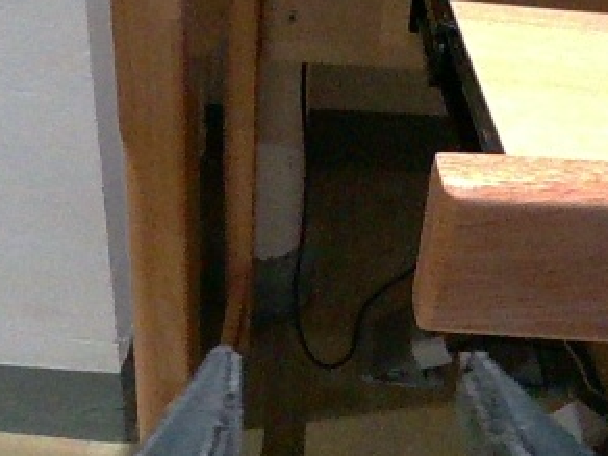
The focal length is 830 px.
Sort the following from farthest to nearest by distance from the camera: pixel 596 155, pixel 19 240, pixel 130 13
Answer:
1. pixel 19 240
2. pixel 130 13
3. pixel 596 155

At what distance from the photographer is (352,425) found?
1.050 meters

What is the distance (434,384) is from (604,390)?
0.213m

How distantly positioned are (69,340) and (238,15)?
40.4 cm

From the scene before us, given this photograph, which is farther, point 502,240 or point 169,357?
point 169,357

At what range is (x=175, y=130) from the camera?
1.436ft

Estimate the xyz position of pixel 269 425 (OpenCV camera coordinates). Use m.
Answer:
(-0.044, 0.247, 1.044)

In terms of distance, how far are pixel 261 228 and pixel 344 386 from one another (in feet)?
0.774

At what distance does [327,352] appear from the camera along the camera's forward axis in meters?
1.162

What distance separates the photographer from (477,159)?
20.8cm

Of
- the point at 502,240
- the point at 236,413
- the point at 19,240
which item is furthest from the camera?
the point at 19,240

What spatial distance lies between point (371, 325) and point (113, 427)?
1.335ft

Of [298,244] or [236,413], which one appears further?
[298,244]

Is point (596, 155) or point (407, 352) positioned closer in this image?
point (596, 155)

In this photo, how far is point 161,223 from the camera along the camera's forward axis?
47.1 cm

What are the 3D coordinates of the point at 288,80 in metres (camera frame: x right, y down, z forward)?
(-0.019, -0.174, 0.974)

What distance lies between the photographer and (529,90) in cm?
29.2

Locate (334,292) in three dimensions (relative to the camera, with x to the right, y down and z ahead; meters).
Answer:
(0.045, 0.098, 1.279)

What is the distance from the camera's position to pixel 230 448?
8.6cm

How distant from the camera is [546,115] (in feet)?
0.905

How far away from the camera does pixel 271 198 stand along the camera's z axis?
107.5cm

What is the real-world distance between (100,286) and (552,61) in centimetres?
64.6
